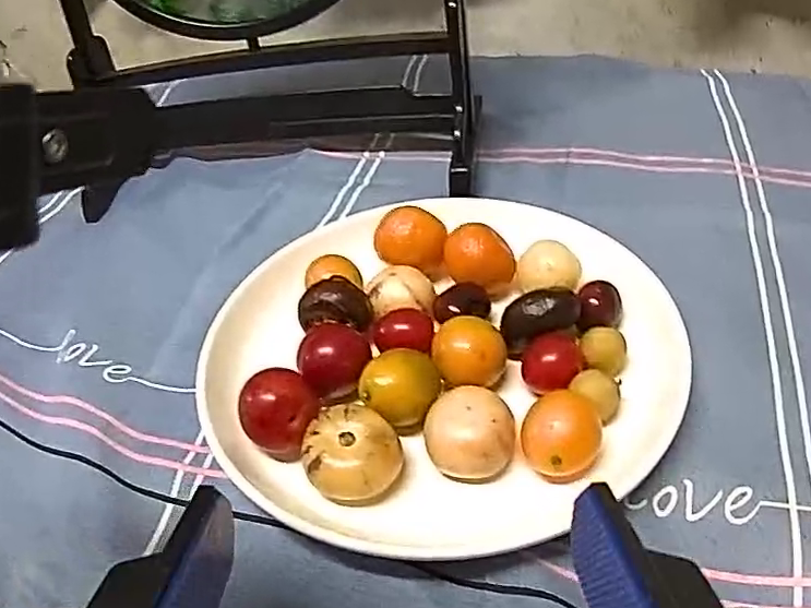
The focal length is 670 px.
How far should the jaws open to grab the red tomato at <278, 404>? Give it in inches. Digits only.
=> 1.4
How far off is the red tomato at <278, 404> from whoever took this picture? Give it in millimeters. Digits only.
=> 307
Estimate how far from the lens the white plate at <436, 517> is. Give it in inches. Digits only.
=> 11.6
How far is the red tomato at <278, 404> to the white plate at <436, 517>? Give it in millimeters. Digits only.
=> 89
